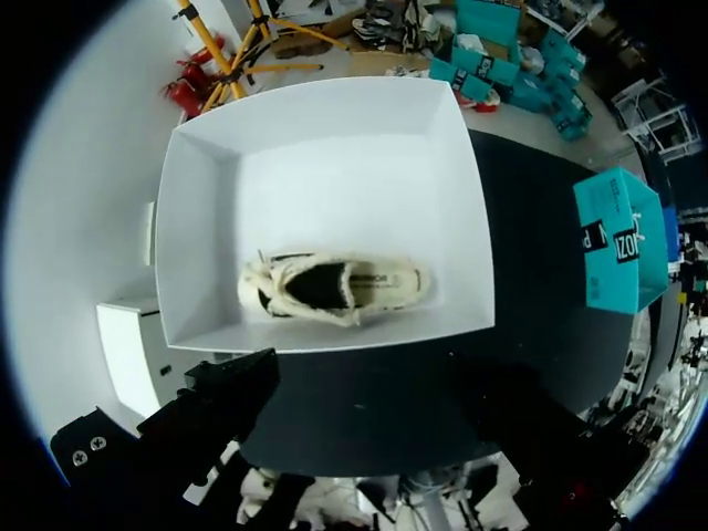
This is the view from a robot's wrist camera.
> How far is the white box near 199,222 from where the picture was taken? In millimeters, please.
293
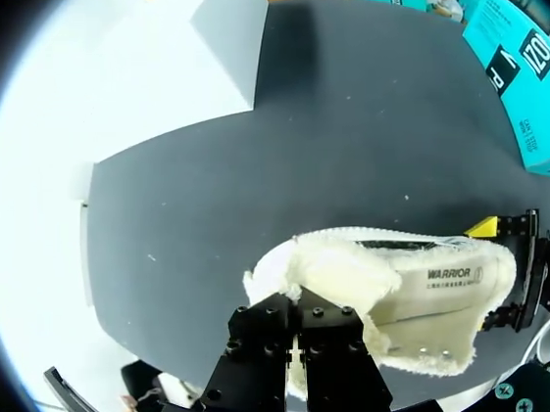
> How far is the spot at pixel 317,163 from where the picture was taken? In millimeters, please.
201
